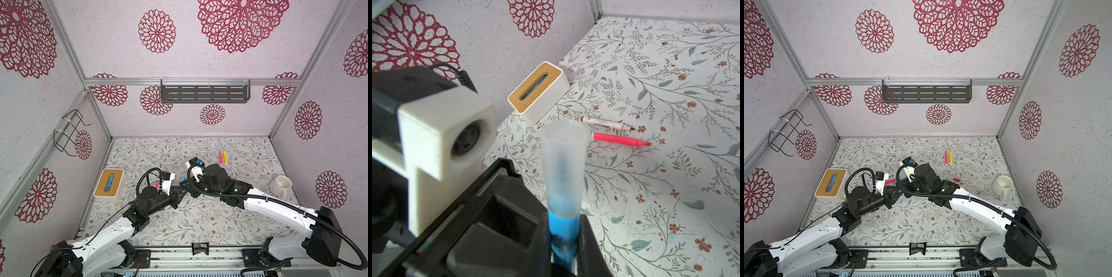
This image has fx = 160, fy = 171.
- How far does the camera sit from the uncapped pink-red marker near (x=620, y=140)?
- 32.6 cm.
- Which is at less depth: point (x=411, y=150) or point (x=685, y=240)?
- Point (x=411, y=150).
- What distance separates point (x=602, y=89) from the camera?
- 42.8 cm.
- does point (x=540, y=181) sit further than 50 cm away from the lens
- Nope.
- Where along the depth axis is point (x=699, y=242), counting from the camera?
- 21.5 cm.
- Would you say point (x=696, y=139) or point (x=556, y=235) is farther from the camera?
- Point (x=696, y=139).
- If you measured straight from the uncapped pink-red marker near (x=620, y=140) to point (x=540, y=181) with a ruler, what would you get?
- 21.1 cm.
